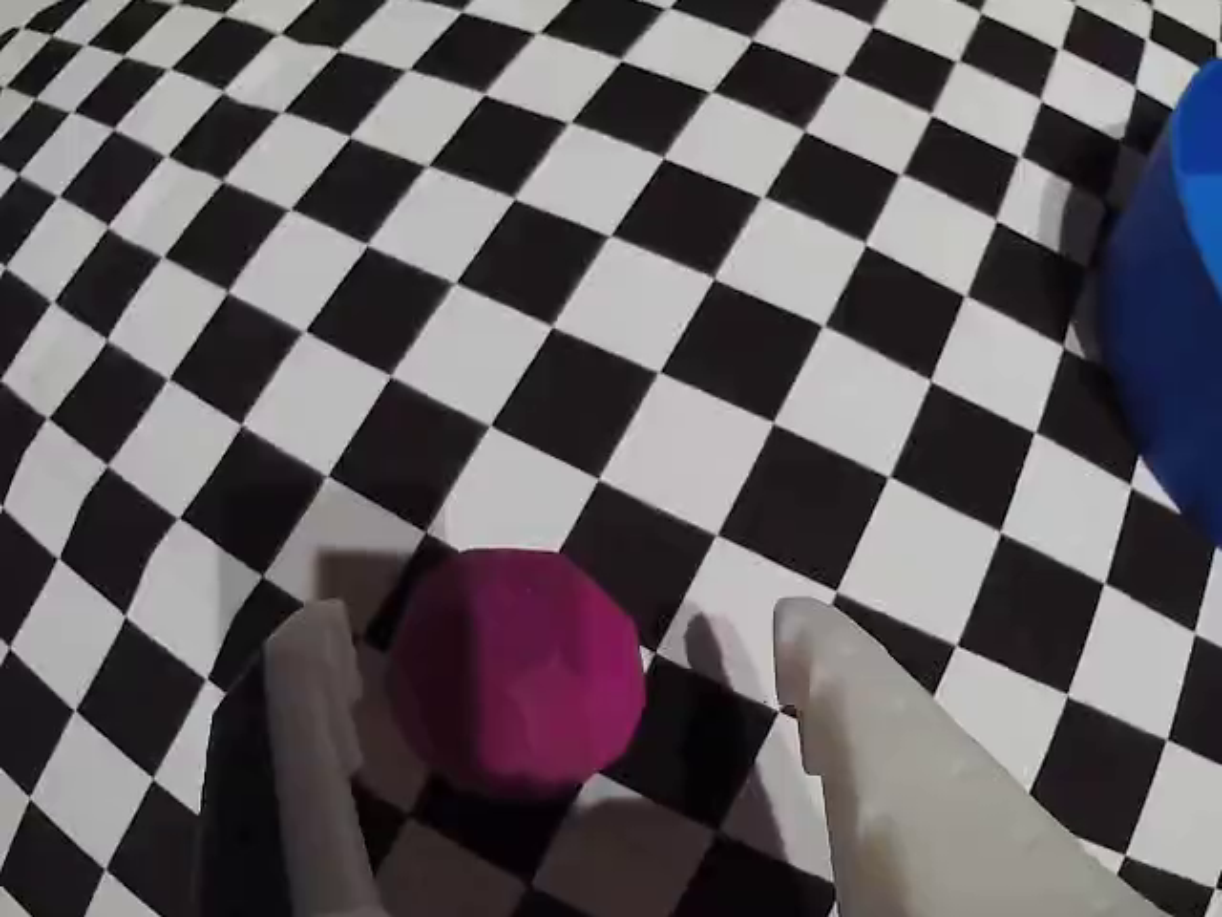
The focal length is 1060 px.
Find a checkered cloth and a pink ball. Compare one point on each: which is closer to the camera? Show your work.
Checkered cloth: at (690, 295), depth ≈ 17.7 cm
Pink ball: at (516, 679), depth ≈ 12.0 cm
Compare the depths: 12.0 < 17.7
Closer to the camera: pink ball
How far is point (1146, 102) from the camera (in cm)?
20.7
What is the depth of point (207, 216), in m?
0.19
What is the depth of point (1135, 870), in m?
0.14
